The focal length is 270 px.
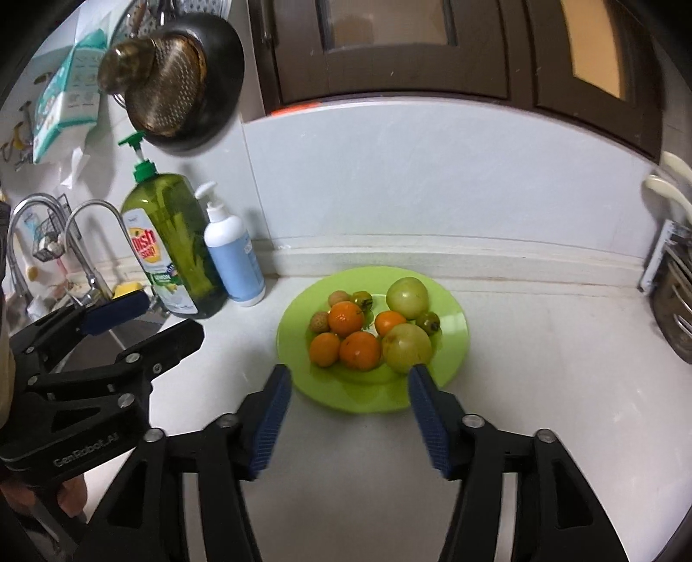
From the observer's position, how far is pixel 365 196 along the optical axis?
0.34m

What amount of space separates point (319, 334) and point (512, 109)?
38.5 cm

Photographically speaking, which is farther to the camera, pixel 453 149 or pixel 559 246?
pixel 559 246

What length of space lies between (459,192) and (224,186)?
338 mm

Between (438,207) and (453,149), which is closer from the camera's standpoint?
(453,149)

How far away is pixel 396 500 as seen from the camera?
0.561 ft

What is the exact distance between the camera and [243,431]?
7.2 cm

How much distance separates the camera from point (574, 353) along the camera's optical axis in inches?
9.59

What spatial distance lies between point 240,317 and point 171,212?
178mm

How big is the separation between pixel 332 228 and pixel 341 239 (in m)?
0.02

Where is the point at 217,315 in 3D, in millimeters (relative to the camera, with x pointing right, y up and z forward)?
(-202, -28, 374)

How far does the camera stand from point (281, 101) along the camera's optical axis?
311mm

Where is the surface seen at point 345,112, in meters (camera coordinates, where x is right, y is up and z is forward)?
(-0.005, 0.221, 0.264)

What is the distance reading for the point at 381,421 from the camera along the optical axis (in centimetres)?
23.1

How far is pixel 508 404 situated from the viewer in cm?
22.0

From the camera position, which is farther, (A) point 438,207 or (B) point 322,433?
(A) point 438,207

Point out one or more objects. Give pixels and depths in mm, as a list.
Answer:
- green plate [450,311]: 303 mm
- blue soap bottle [235,263]: 328 mm
- white counter [540,389]: 223 mm
- fruits [359,350]: 255 mm
- green dish soap bottle [172,242]: 283 mm

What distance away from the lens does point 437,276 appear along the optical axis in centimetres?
38.2
